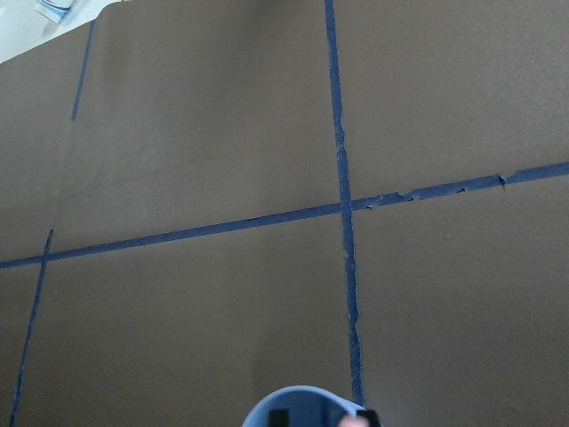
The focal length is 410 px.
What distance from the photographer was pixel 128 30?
0.619 meters

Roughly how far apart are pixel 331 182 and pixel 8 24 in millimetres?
1125

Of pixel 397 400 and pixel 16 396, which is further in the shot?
pixel 16 396

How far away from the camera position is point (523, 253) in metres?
0.301

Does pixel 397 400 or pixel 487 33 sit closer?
pixel 397 400

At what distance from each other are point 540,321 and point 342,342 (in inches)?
5.65

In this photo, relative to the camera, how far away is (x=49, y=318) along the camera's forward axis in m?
0.492

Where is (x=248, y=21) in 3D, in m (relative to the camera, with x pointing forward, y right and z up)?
(0.511, -0.046, 0.237)

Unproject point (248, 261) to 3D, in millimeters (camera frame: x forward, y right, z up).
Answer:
(399, -36, -48)

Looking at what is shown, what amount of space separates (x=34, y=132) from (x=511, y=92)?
2.142 ft

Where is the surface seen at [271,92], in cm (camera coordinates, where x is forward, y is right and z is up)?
(45.7, -1.6, 13.4)

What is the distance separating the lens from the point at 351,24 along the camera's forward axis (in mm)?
440

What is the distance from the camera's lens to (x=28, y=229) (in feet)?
1.860

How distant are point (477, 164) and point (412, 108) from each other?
0.262 feet

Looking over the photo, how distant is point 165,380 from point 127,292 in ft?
0.361

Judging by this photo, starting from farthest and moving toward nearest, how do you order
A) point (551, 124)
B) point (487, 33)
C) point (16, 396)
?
point (16, 396) → point (487, 33) → point (551, 124)

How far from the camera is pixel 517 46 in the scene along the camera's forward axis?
1.161 feet

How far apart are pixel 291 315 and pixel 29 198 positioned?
1.472 feet

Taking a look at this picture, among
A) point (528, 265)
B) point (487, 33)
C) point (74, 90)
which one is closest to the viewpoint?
point (528, 265)

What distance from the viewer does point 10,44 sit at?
102.0cm

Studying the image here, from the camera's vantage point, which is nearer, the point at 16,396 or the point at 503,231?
the point at 503,231

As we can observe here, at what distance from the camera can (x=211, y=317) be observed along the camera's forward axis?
1.300 ft

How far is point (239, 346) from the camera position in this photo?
37.4 centimetres
